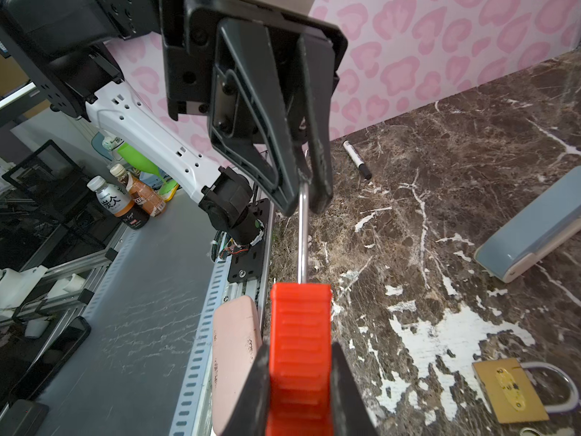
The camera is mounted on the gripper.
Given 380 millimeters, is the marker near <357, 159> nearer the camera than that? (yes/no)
no
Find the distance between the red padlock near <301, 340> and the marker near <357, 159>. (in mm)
~499 millimeters
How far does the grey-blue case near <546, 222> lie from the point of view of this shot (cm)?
~26.0 centimeters
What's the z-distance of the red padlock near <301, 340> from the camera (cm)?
~7.7 centimeters
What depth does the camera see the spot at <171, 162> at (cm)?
~39.0 centimeters
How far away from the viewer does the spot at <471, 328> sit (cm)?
~27.5 centimeters
